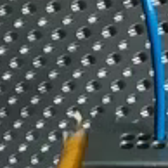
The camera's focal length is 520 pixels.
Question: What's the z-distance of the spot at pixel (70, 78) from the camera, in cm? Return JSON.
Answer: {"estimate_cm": 39.1}

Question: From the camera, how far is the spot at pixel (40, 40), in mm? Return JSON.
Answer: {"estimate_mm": 391}

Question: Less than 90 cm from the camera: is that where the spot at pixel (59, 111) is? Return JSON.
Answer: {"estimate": true}

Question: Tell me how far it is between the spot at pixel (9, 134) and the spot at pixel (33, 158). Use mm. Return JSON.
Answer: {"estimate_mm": 28}

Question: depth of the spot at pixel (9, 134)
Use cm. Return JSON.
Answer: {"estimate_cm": 43.3}

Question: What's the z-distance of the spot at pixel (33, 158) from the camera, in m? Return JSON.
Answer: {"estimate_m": 0.429}

